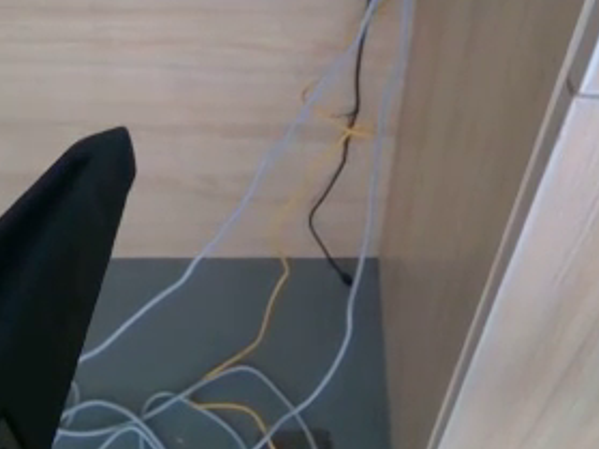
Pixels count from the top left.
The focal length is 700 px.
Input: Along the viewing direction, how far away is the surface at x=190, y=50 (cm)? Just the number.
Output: 96.2
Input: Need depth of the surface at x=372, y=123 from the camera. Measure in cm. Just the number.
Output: 103.2
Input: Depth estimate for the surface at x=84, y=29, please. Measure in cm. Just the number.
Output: 94.4
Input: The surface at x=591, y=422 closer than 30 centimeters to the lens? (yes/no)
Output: no
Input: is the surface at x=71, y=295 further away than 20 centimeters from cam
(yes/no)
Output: no
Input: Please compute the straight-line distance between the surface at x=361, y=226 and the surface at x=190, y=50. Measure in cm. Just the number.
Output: 42.1
